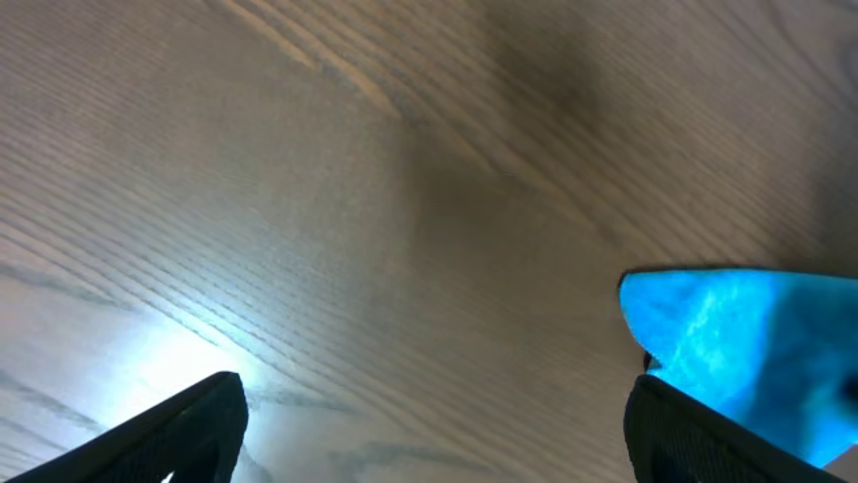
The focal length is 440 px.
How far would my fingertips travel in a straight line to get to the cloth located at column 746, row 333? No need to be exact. Something like 350 mm.
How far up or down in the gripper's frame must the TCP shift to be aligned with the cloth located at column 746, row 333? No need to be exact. It's 142 mm down in the gripper's frame.
